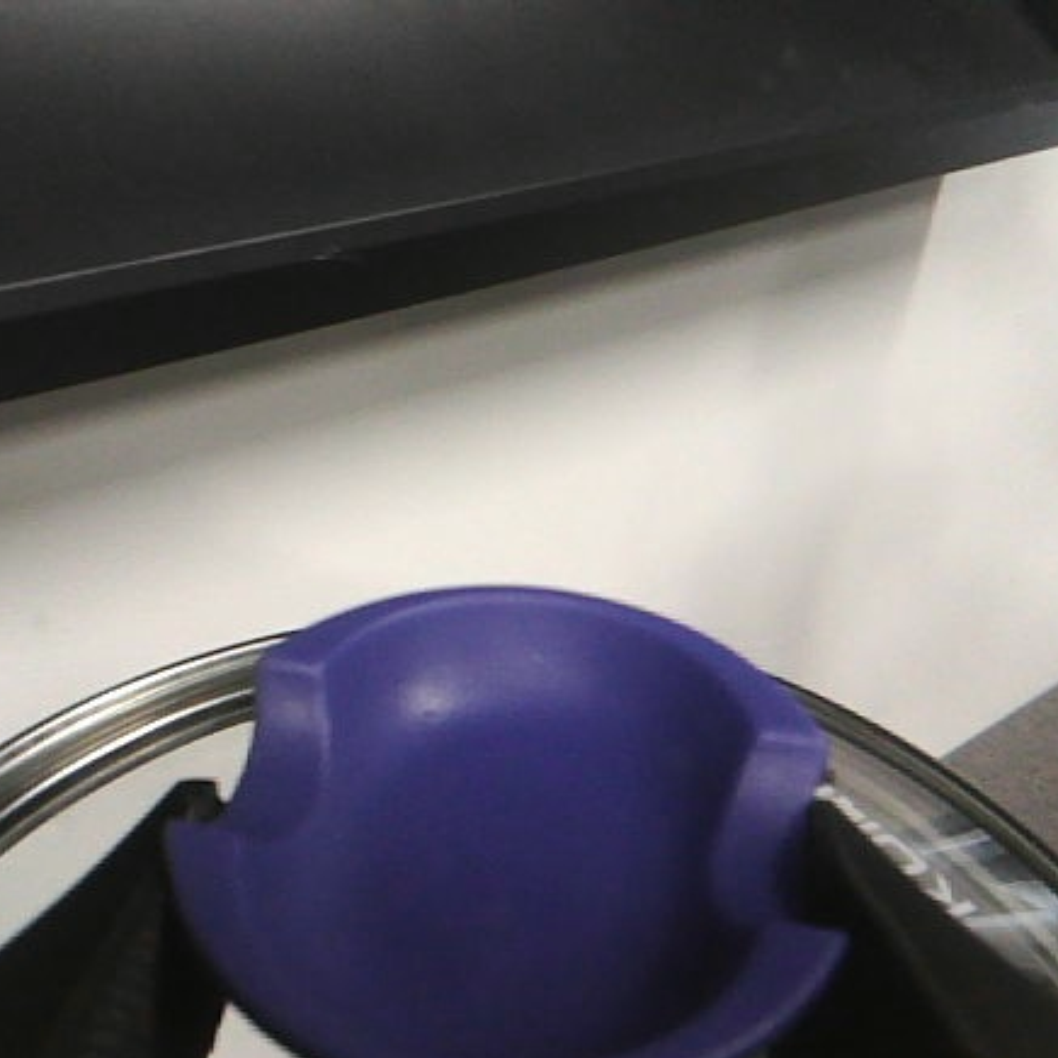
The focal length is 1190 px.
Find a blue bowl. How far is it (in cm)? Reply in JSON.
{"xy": [496, 874], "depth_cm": 11.0}
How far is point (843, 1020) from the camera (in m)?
0.106
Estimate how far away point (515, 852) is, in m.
0.111
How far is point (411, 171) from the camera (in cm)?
26.8
